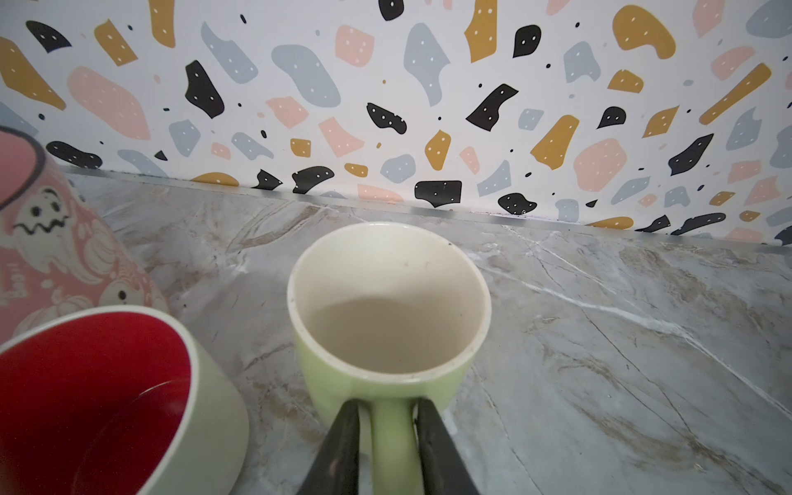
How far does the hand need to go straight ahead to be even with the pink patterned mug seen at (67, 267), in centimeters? 4.4
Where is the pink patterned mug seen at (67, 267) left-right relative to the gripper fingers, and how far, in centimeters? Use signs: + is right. -14.1
